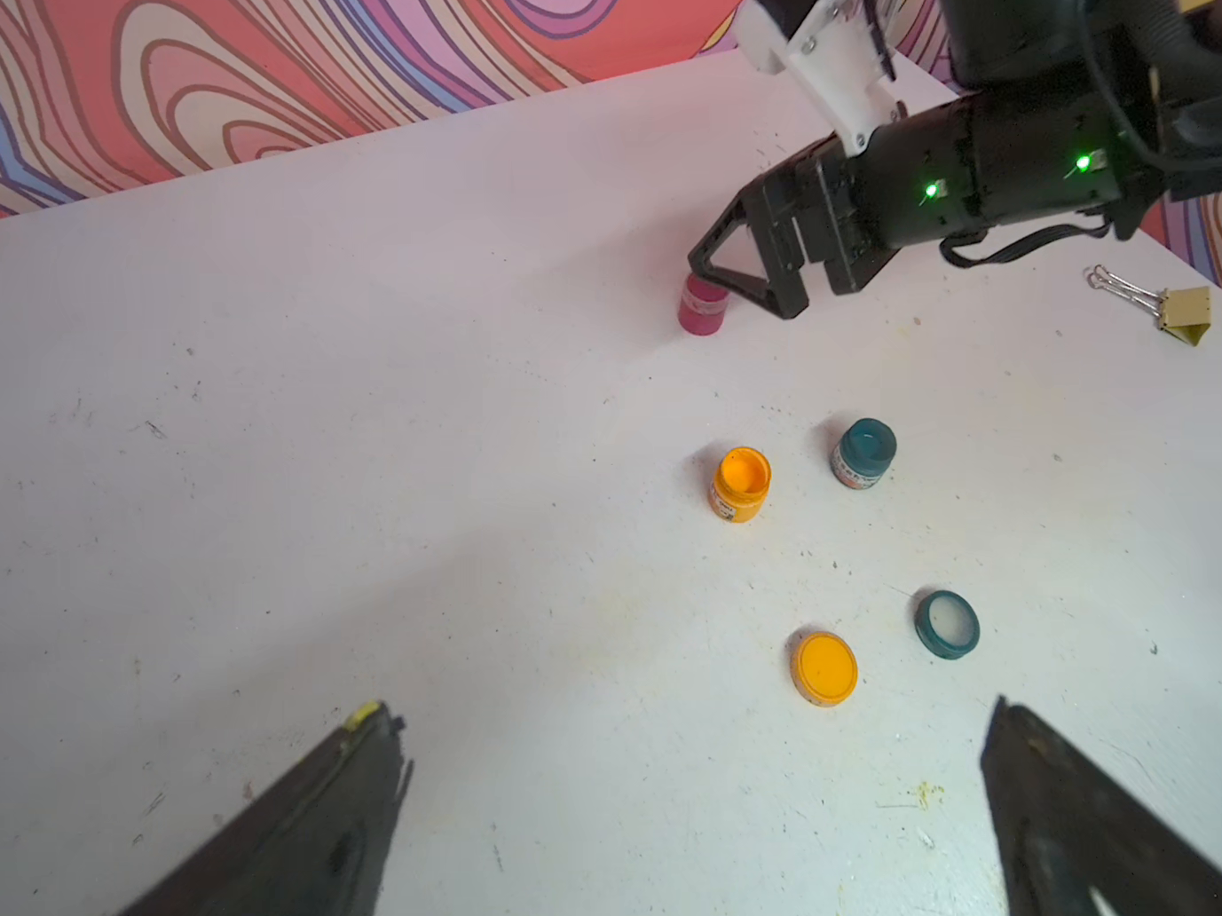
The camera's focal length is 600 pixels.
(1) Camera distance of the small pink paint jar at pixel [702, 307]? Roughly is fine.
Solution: roughly 41 centimeters
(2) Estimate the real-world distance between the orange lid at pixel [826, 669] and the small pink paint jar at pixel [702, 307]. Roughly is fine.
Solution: roughly 23 centimeters
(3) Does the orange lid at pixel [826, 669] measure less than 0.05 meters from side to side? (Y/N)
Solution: Y
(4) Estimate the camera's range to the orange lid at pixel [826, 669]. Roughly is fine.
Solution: roughly 31 centimeters
